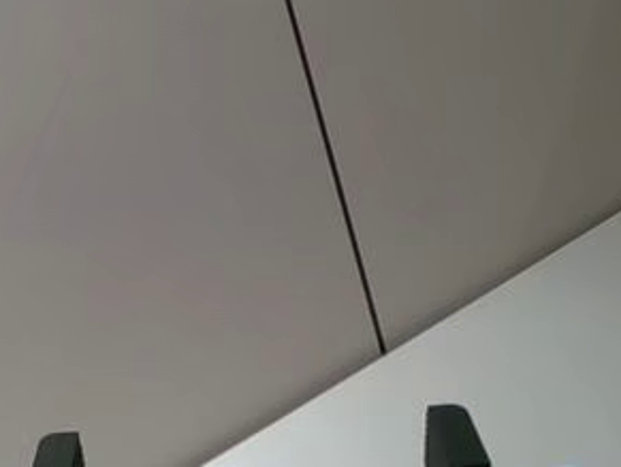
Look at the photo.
- Estimate the camera's range to point column 564, row 101. (in millimetres) A rough figure will do. Format: JSON
- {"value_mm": 681}
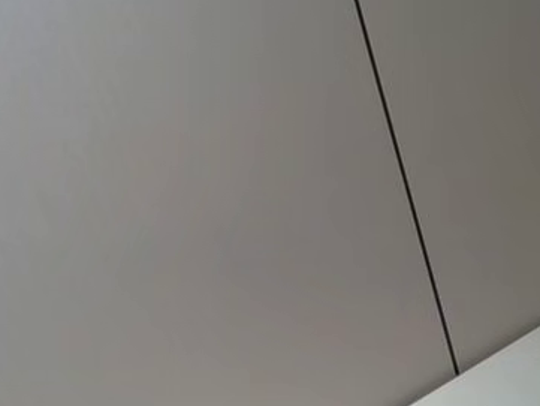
- Estimate the camera's range to point column 111, row 174. (in millimetres) A rough figure will do. Format: JSON
- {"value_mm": 461}
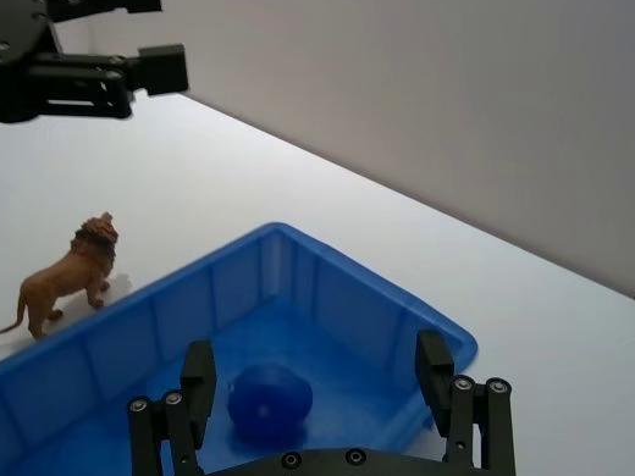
- Estimate the camera's range to point column 485, row 177. (in millimetres) A rough figure will do. Format: JSON
- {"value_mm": 506}
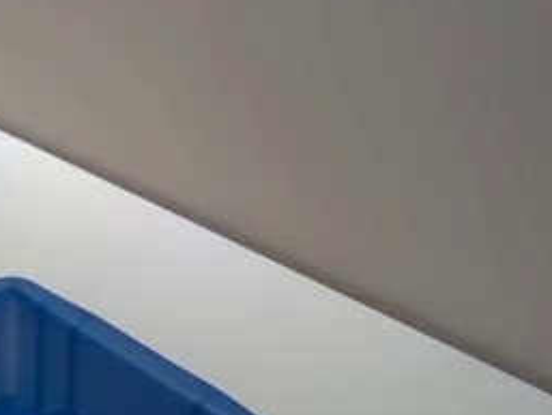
- Estimate the camera's range to point column 224, row 145. (in millimetres) A rough figure will do. Format: JSON
- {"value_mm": 617}
